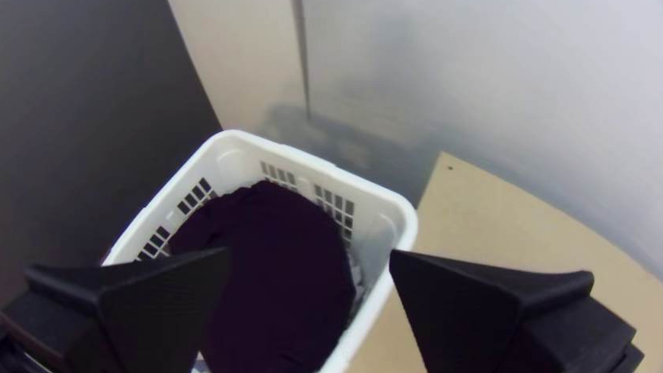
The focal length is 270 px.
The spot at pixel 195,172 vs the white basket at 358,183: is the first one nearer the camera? No
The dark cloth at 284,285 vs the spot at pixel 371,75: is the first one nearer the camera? Yes
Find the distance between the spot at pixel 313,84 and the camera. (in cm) I'd estimate 66.9 centimeters.
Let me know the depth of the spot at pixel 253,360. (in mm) About 318 millimeters.
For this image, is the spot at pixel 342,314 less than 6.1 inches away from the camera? No
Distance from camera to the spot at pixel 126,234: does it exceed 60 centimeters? No
